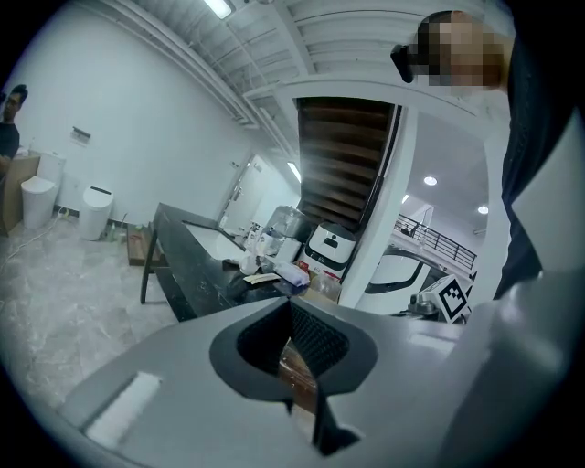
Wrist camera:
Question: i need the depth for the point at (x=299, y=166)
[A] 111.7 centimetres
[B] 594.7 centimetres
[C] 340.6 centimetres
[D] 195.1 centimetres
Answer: C

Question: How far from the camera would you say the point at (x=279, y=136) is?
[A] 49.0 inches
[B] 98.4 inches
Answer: B

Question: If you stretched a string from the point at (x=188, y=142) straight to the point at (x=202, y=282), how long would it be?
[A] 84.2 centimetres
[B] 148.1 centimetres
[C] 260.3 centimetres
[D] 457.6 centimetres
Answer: C

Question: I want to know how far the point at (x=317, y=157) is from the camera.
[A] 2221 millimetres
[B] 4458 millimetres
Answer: A

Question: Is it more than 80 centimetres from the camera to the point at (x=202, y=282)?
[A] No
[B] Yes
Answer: A

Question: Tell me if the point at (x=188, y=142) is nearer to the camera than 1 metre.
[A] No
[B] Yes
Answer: A

